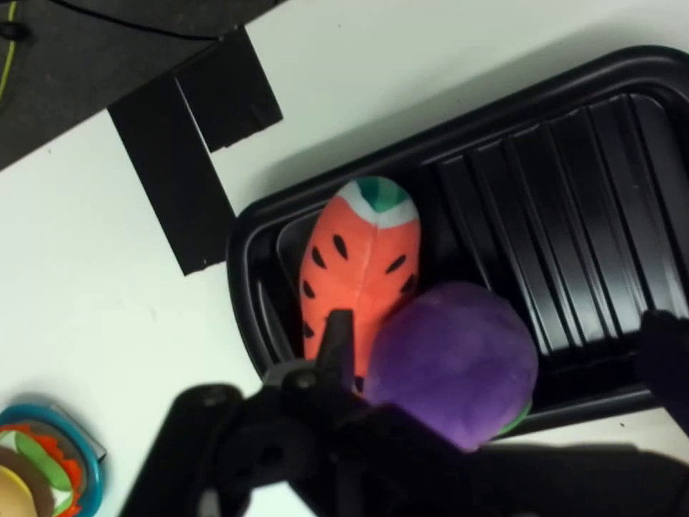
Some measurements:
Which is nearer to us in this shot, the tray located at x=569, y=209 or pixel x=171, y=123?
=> The tray located at x=569, y=209.
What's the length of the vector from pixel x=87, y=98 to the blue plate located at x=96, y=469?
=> 1147 mm.
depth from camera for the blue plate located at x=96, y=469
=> 390 mm.
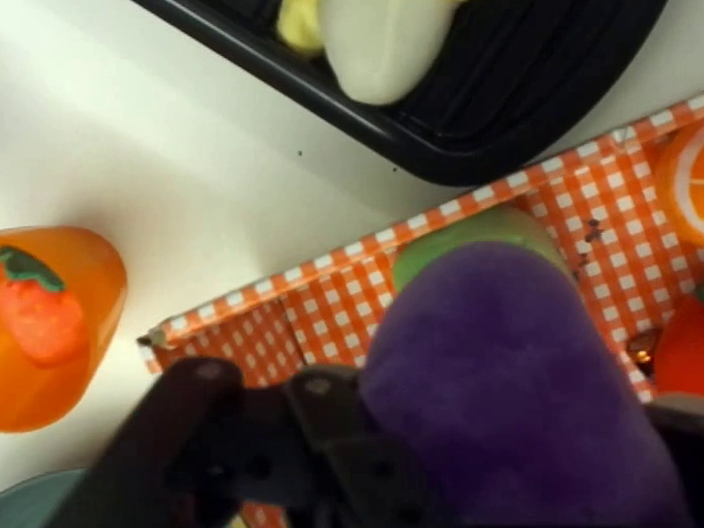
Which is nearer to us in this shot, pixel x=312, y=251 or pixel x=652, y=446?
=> Pixel x=652, y=446.
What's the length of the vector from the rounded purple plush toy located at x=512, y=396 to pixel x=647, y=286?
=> 228 mm.
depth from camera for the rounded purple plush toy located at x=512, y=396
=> 121 mm.
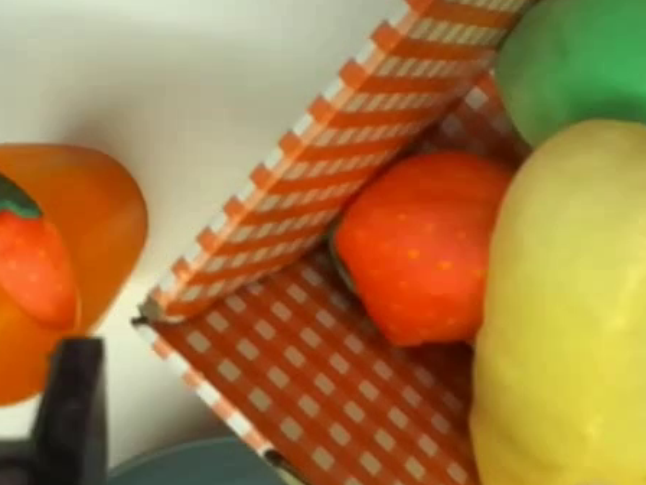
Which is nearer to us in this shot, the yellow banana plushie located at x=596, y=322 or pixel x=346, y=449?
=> The yellow banana plushie located at x=596, y=322.
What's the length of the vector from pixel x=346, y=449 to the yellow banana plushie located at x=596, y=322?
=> 74 mm.
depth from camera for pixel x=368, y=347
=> 308 mm.
